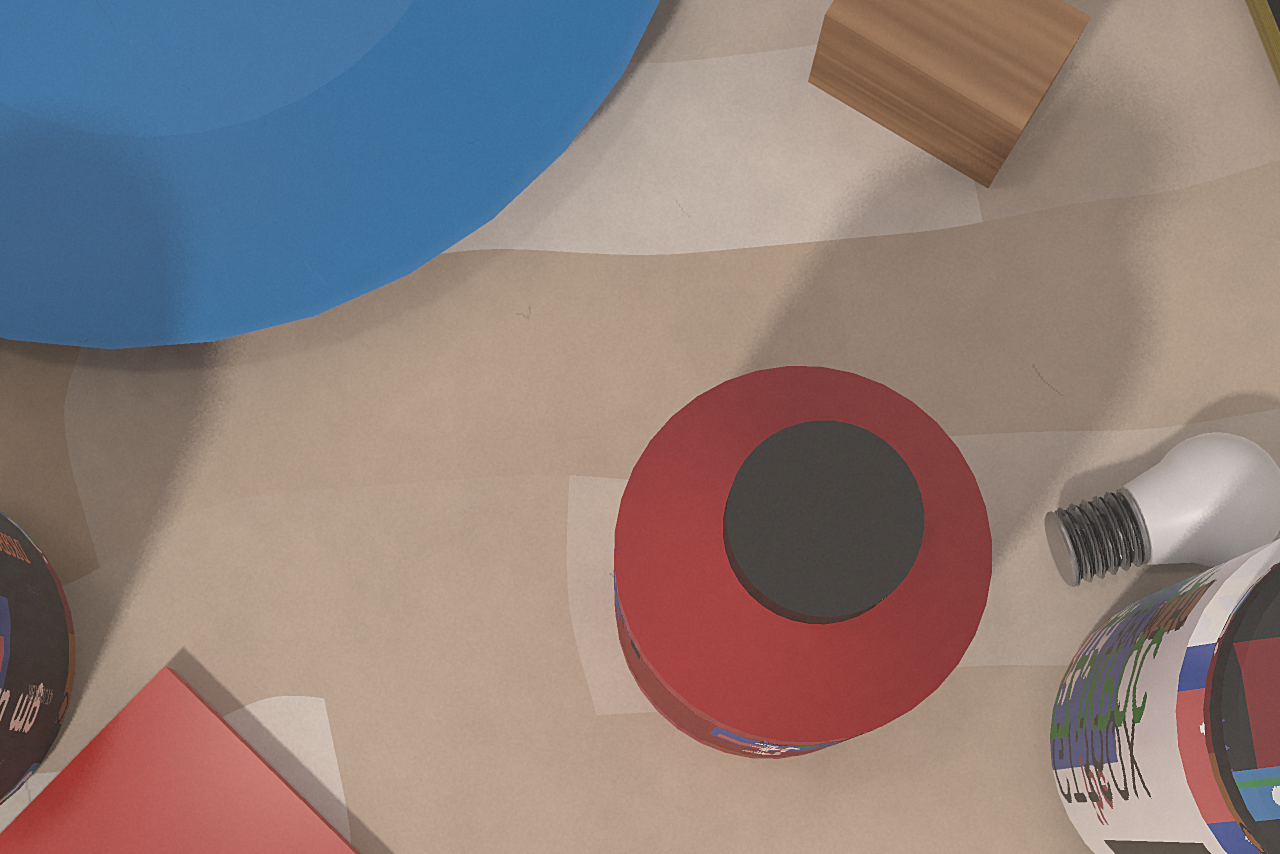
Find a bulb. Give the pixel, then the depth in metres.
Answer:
(1173, 512), 0.462 metres

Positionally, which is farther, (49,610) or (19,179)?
(19,179)

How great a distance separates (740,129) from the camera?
500 millimetres

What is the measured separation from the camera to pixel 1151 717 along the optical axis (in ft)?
1.25

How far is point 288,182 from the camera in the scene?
0.49 metres

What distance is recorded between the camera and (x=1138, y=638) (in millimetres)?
411

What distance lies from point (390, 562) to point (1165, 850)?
17.3cm

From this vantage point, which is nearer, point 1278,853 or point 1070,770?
point 1278,853

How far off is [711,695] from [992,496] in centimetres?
12.9

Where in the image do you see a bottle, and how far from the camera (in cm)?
[797, 561], 34.2 cm

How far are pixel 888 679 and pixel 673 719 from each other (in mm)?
91

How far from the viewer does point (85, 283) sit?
47.3 centimetres

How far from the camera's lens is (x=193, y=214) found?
48.4 centimetres

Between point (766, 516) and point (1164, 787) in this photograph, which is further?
point (1164, 787)

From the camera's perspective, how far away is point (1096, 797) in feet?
1.43

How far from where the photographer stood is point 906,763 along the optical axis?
0.48m

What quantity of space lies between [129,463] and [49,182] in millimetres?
63

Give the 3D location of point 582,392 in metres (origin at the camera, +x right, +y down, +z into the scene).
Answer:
(-0.012, -0.007, 0.489)

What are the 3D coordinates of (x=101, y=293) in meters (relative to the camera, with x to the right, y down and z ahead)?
(-0.112, -0.028, 0.472)
